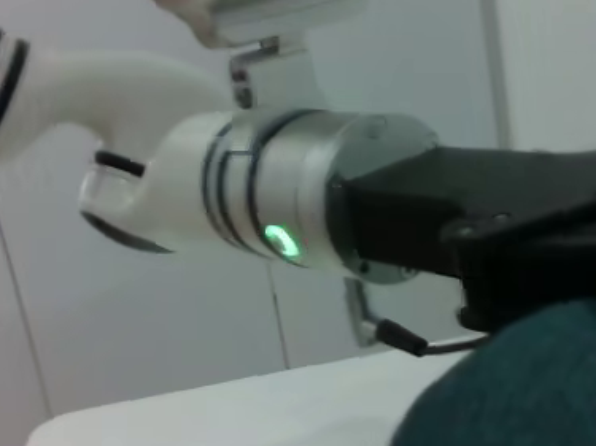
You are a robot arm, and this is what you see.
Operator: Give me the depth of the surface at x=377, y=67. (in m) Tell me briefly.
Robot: Depth: 1.28 m.
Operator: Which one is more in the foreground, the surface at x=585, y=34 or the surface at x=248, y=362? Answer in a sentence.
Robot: The closer one is the surface at x=585, y=34.
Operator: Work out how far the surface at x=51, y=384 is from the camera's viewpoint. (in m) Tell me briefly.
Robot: Around 1.52 m.
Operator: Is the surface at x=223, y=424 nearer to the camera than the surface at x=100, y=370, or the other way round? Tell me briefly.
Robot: Going with the surface at x=223, y=424.
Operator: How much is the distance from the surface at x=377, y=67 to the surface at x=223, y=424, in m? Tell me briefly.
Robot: Roughly 0.70 m.
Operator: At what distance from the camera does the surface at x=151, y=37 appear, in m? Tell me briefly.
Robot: Around 1.26 m.
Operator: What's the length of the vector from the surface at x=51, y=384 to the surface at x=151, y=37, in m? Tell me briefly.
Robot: 0.58 m or so.
